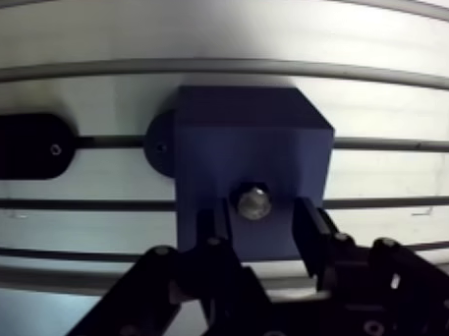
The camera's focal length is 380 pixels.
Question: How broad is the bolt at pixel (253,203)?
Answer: 1.6 cm

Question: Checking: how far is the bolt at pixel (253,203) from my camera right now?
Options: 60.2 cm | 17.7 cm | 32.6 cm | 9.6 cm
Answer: 17.7 cm

